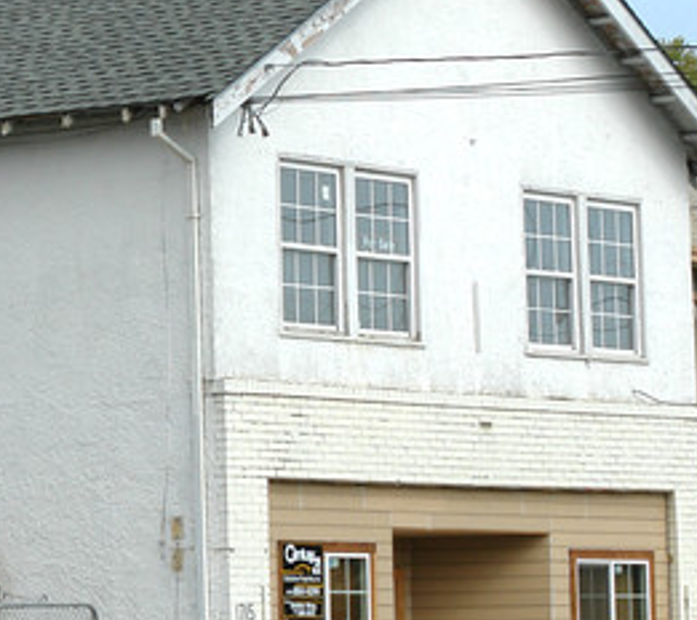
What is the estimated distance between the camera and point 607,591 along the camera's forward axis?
27483 mm

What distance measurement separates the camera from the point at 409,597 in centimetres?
2743

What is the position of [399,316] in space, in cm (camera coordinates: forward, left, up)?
(2555, -45, -6)

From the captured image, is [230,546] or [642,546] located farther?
[642,546]

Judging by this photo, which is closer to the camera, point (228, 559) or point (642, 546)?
point (228, 559)

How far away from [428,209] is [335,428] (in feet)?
8.03

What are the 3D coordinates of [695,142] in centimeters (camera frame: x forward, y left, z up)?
(2881, -345, 166)

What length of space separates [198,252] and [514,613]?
5511 millimetres

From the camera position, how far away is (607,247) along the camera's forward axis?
27.9 metres

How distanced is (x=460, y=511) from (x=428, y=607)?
169 cm

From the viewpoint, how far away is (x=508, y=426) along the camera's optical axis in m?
26.3

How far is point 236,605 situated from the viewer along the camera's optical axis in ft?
76.4

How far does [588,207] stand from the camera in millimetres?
27693

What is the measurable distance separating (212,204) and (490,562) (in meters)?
5.36

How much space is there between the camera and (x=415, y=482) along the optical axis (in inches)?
998

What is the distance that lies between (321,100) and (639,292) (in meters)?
4.83

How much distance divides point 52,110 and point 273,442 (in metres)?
3.33

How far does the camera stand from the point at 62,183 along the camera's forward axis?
2415 centimetres

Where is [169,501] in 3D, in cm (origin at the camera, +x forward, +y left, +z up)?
(2353, 148, -158)

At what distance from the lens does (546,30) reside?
27544 millimetres
